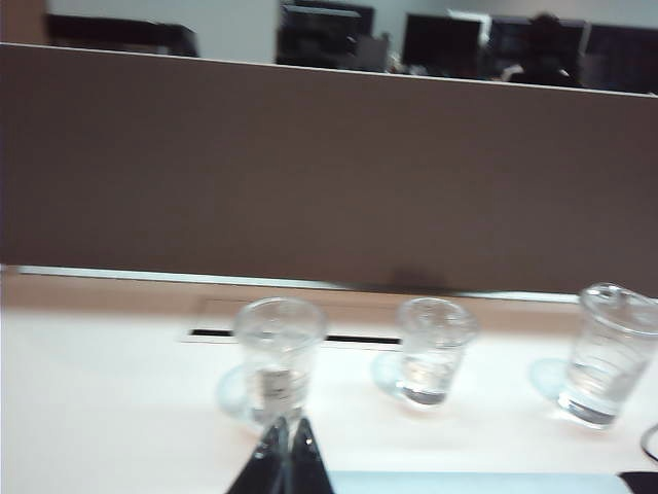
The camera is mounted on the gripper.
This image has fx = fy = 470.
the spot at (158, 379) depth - 22 in
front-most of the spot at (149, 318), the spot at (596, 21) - the spot at (149, 318)
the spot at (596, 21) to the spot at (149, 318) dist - 166 in
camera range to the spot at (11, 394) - 21 in
